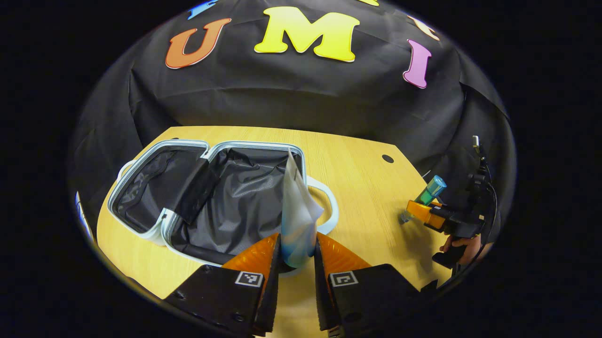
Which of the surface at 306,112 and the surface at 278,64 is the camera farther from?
The surface at 306,112.
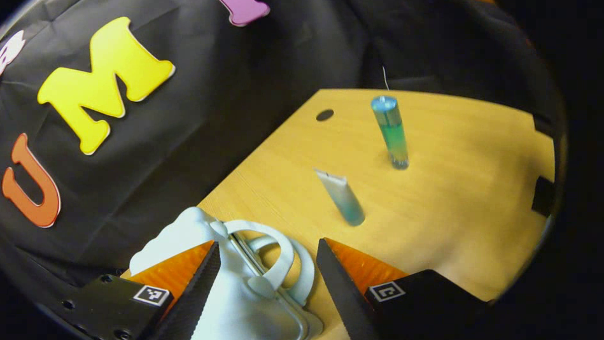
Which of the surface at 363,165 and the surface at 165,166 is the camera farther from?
The surface at 165,166.
